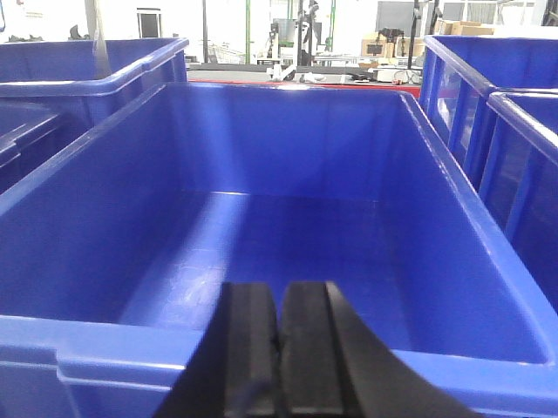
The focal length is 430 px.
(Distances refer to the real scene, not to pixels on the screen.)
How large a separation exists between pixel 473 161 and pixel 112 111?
20.40 inches

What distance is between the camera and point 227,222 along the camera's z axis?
59.5cm

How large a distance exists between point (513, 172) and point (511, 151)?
0.03 metres

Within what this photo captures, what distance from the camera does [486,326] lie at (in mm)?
266

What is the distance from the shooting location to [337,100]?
0.60 m

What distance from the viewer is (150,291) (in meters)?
0.47

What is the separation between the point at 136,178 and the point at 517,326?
0.42m

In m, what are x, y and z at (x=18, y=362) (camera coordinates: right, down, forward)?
(-0.123, 0.080, 0.207)

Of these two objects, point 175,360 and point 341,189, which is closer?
point 175,360

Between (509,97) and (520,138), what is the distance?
0.317ft

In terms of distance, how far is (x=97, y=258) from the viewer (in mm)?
424

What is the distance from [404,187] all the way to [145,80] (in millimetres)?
386

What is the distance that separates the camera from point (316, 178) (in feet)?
2.12

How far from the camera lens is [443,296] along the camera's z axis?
348mm

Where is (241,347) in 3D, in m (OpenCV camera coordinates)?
(-0.007, 0.030, 0.085)

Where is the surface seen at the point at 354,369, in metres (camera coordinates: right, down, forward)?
(0.013, 0.031, 0.076)

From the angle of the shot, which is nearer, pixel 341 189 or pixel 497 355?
pixel 497 355

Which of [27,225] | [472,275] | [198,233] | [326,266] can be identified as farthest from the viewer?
[198,233]

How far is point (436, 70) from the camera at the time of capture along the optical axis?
87.7cm

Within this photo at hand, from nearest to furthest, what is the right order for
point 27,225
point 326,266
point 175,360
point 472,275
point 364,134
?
1. point 175,360
2. point 472,275
3. point 27,225
4. point 326,266
5. point 364,134

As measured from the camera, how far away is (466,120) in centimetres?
71.9

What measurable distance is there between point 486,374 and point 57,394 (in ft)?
0.66

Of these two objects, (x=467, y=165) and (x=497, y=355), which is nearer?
(x=497, y=355)
